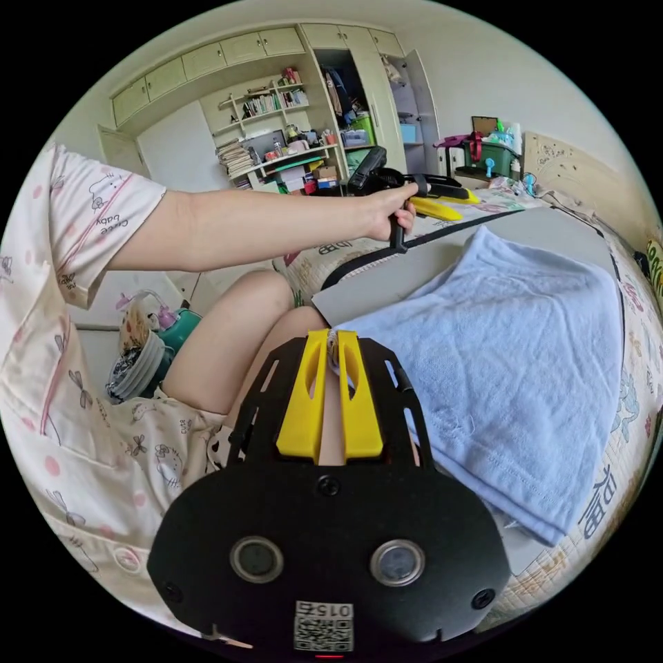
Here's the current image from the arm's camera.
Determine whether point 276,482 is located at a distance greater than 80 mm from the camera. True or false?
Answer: False
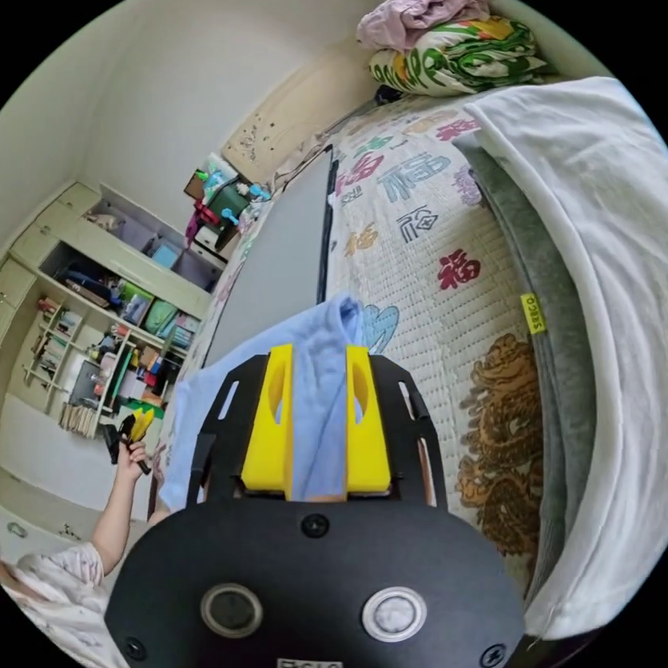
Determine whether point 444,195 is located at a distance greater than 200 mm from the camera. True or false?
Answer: True
